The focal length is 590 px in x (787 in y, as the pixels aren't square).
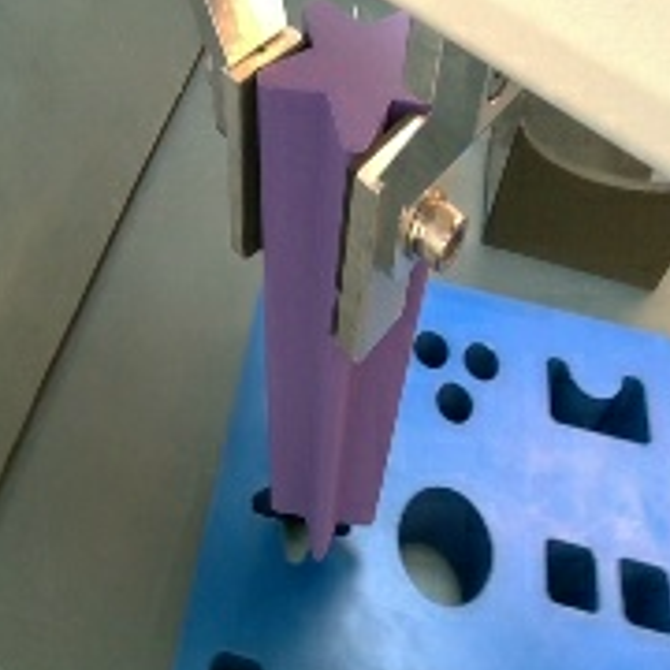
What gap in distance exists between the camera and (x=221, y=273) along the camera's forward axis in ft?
1.296

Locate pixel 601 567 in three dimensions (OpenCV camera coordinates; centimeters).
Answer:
(11.9, 7.9, 26.9)

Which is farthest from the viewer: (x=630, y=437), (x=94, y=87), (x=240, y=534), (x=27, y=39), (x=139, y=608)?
(x=94, y=87)

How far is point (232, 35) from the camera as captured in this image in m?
0.133

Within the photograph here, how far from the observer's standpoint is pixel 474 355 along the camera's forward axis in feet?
1.073

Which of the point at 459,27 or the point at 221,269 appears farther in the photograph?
the point at 221,269

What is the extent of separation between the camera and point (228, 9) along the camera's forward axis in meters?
0.131

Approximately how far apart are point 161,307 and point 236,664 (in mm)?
196

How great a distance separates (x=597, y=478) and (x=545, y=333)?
0.220ft

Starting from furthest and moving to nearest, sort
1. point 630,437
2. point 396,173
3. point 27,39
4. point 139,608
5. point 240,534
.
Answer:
1. point 27,39
2. point 630,437
3. point 139,608
4. point 240,534
5. point 396,173

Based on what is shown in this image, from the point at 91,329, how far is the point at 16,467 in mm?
82

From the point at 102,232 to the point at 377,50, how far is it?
1.021 ft

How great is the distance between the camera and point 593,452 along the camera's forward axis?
298 mm

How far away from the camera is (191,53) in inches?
20.28

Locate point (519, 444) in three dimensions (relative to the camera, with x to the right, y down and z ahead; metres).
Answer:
(0.090, 0.041, 0.295)

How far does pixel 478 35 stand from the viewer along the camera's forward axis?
7.8 cm

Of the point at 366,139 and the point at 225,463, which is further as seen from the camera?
the point at 225,463

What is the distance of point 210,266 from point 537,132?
0.259m

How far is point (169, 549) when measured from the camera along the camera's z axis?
0.300 metres

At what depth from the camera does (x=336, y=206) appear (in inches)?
5.11

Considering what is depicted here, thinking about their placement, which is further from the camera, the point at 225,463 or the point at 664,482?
the point at 664,482

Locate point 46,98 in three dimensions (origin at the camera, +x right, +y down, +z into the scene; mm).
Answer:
(-188, -116, 369)

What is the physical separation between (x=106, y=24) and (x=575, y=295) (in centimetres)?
36.4
